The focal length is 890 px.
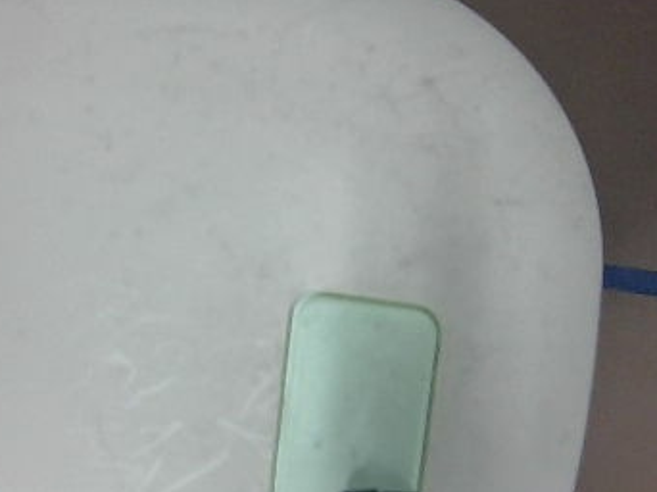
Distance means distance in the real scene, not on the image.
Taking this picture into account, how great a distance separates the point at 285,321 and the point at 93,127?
5.6cm

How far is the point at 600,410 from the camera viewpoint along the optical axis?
37.2 centimetres

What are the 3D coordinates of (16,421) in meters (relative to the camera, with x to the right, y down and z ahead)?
(-0.066, 0.037, 0.188)

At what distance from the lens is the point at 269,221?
17.9cm

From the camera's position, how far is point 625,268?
1.186 ft

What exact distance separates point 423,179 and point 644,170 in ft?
0.680

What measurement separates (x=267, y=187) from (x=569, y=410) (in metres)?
0.080

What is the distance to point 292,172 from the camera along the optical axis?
17.8 cm

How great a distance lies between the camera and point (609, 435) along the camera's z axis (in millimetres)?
374

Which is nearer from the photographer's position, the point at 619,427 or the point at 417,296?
the point at 417,296

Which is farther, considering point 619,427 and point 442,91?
point 619,427

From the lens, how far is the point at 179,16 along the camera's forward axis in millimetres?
180

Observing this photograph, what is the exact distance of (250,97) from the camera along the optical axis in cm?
17.7

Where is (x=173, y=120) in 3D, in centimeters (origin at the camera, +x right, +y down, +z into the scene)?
(-3.1, -2.5, 17.8)

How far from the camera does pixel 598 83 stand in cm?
34.9

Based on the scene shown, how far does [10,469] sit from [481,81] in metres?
0.128

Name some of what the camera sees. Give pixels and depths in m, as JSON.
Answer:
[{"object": "pale green button", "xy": [358, 406], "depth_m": 0.177}]
